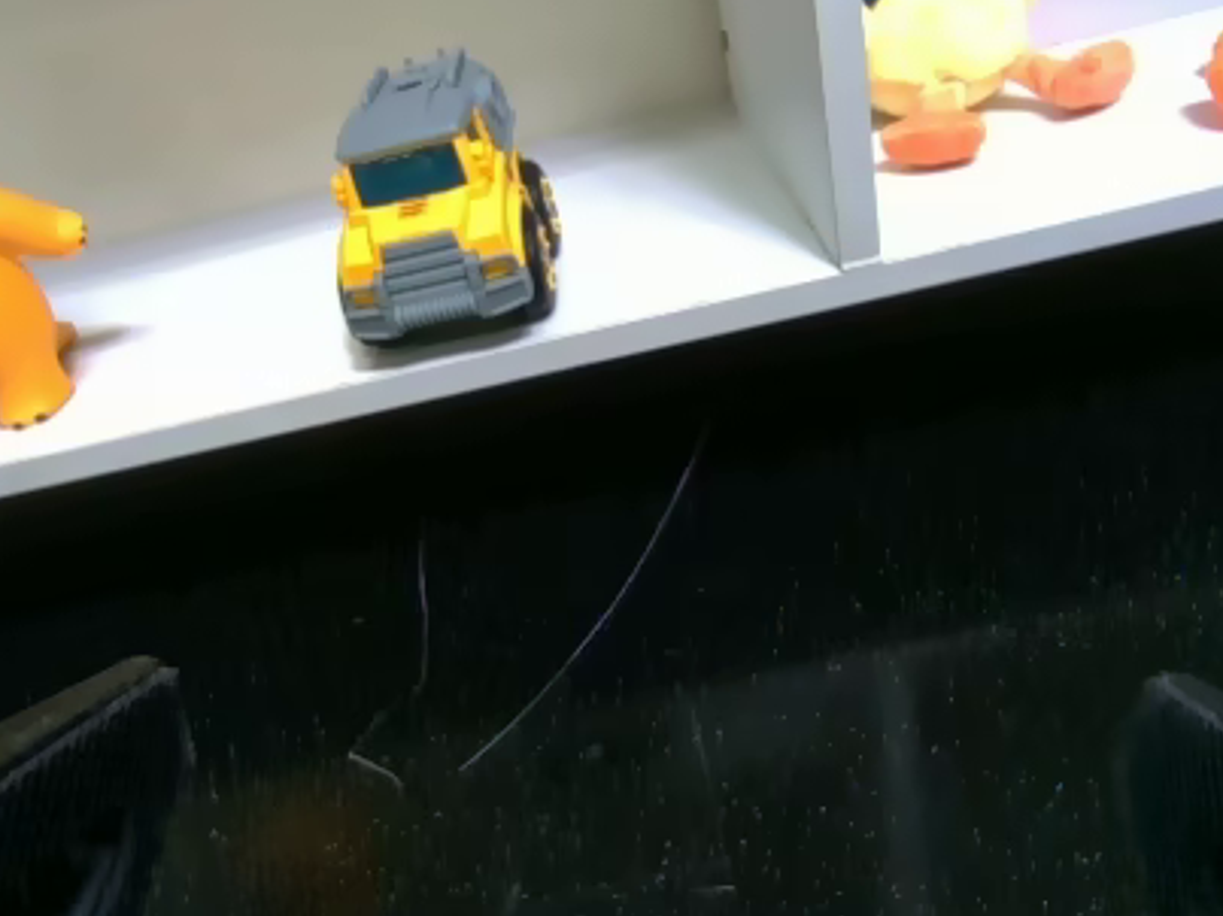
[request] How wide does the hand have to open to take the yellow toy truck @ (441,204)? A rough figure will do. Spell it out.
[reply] seven centimetres
